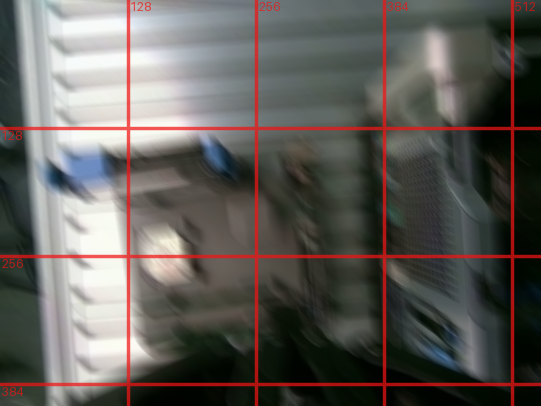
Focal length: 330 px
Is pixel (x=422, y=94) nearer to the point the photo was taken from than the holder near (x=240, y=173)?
yep
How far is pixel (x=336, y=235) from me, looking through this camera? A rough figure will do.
37 centimeters
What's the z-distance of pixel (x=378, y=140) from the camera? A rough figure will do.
35 centimeters
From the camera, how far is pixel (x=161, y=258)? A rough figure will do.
35 centimeters
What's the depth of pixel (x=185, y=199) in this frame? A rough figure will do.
36 centimeters
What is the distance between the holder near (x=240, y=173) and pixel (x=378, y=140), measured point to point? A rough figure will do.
15 centimeters
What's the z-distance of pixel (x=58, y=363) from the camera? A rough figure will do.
37 centimeters
